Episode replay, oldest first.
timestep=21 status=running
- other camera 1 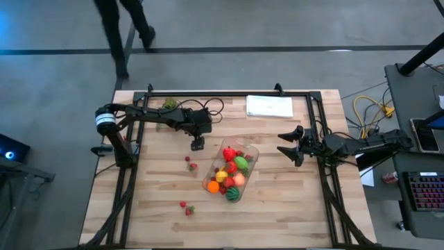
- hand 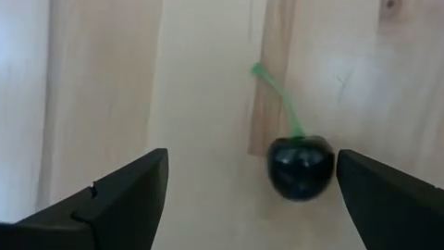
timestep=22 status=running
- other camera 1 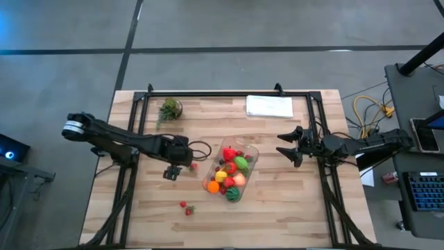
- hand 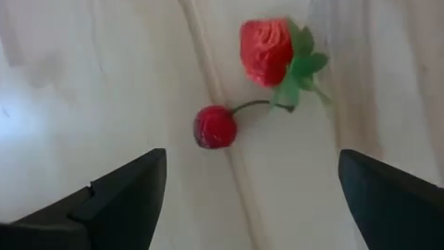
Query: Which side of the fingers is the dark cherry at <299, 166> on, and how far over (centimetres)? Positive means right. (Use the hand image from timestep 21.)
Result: 1.7
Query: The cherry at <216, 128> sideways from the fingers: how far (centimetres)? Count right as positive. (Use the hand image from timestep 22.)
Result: -1.5
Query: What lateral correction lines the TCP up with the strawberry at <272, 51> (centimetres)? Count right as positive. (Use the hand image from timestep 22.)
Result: 0.9
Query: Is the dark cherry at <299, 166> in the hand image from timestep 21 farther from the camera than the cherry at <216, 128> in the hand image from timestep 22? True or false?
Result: False.
